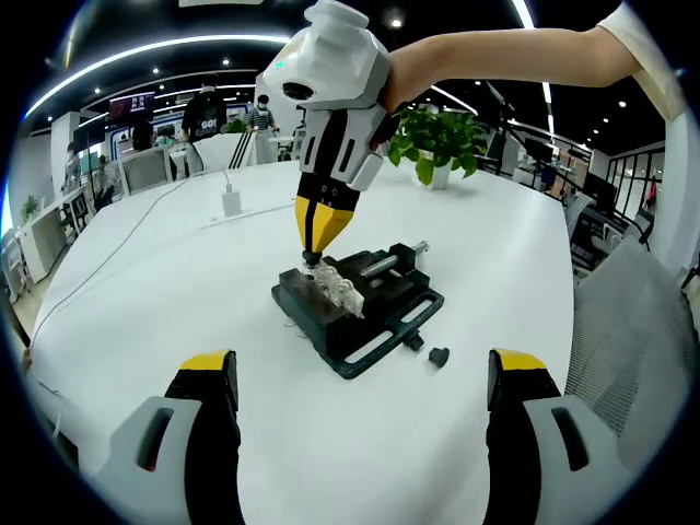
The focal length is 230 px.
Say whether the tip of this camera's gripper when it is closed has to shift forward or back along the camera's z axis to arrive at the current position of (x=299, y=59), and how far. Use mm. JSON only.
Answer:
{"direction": "back", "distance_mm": 18}

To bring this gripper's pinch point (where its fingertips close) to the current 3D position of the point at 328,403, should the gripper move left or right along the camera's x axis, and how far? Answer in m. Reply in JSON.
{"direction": "left", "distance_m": 0.025}

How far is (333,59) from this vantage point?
0.103 metres

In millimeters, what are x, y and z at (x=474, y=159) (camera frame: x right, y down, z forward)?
(391, -320, 661)

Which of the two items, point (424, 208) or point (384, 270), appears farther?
point (424, 208)

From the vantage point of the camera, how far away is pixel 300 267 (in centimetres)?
29.5

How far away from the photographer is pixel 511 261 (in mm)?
356

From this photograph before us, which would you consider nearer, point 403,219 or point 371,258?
point 371,258

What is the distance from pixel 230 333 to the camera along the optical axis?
190 mm

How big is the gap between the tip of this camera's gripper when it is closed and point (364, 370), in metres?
0.070

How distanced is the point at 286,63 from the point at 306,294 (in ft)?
0.573

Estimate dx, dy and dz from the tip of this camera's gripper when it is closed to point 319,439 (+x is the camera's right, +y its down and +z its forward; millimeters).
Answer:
(-29, 68, 5)

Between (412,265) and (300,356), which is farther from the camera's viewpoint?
(412,265)

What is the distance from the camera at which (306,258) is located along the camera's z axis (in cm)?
20.4

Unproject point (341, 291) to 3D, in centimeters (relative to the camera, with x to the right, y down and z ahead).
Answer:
(-1.3, 3.1, 19.1)

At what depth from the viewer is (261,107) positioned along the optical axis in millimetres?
3284

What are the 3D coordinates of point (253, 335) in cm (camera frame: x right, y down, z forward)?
(-9.8, 7.6, 19.3)

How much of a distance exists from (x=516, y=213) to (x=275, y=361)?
80.8 centimetres

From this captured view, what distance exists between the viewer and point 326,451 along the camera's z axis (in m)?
0.112

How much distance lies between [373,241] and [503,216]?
483mm

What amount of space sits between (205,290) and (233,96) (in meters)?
6.139

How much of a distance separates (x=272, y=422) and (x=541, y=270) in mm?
471

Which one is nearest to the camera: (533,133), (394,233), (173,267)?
(173,267)

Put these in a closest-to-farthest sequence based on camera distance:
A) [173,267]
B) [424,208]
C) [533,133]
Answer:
[173,267] → [424,208] → [533,133]

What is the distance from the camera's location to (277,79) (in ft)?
0.371

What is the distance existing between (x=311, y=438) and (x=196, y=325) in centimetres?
16.0

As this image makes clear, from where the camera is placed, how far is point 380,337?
0.675ft
